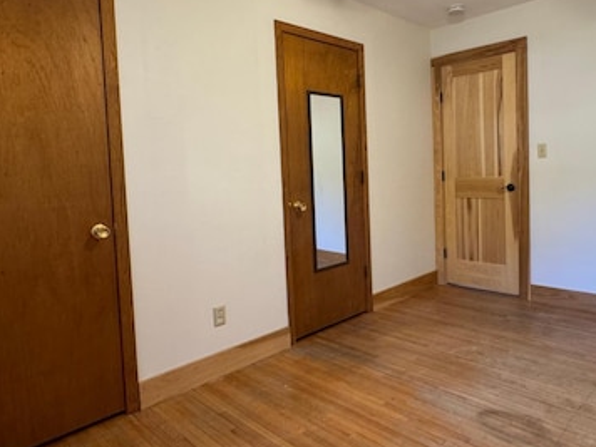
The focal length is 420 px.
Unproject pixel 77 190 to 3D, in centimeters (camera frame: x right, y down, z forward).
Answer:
(-100, -17, 216)

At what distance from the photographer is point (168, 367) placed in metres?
2.51

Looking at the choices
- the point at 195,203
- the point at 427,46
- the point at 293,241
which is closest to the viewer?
the point at 195,203

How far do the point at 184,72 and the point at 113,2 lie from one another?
1.48 ft

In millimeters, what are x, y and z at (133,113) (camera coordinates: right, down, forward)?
(-807, -575, 2272)

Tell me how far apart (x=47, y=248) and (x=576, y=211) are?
3464mm

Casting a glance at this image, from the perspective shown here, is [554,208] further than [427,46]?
No

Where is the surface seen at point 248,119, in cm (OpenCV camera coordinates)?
(-28, -66, 269)

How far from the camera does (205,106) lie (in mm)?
2504

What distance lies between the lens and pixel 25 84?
78.5 inches

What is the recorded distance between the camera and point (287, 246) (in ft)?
9.63

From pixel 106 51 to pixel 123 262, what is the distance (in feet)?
3.40

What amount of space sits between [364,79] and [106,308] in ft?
7.79

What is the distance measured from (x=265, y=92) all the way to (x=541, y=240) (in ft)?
8.28

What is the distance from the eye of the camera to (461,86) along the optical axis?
366 centimetres

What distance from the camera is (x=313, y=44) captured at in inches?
117

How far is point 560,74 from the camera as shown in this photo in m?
3.01

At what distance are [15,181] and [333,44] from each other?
2.14 metres

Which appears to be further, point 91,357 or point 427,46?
point 427,46

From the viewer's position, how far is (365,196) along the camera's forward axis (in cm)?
339

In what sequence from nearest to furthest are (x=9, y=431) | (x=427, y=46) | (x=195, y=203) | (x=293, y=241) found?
(x=9, y=431), (x=195, y=203), (x=293, y=241), (x=427, y=46)

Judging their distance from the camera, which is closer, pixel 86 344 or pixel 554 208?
pixel 86 344

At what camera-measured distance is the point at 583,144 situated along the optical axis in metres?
2.95
